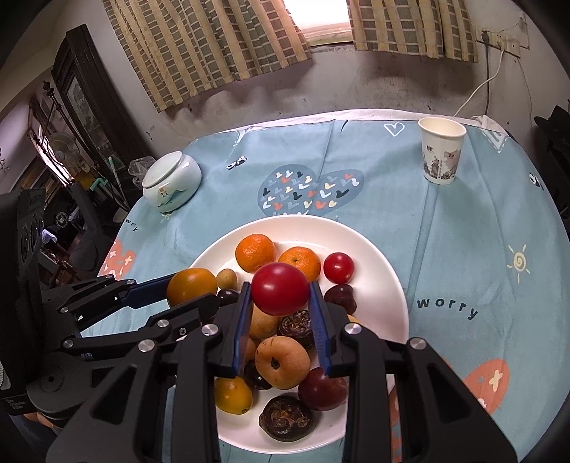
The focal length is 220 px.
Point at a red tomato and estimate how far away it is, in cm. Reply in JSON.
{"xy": [280, 286], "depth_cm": 10.8}
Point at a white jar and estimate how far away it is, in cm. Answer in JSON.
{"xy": [173, 179], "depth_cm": 37.5}
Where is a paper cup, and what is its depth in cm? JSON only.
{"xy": [442, 135], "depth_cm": 19.5}
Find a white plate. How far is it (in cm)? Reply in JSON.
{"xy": [378, 295], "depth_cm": 18.5}
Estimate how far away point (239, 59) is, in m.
0.60
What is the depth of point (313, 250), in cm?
24.3
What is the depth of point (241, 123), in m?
1.04
